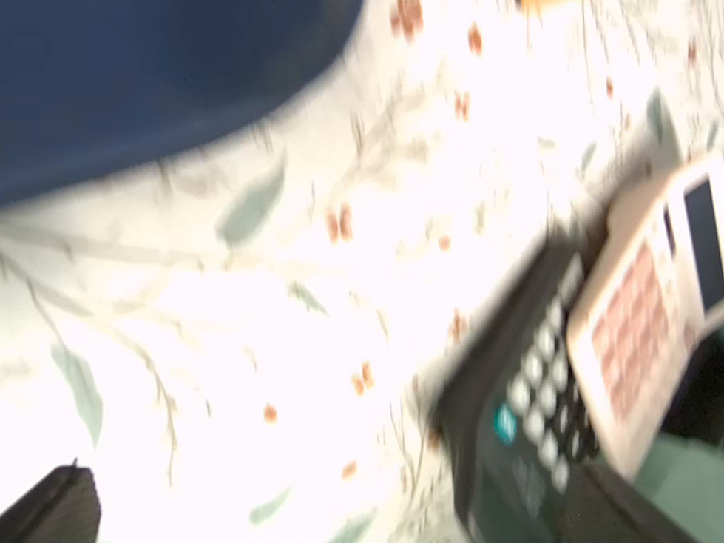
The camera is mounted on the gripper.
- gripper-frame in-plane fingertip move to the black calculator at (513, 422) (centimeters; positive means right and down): 8.3, 8.8
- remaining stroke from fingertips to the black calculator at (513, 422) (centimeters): 9.2
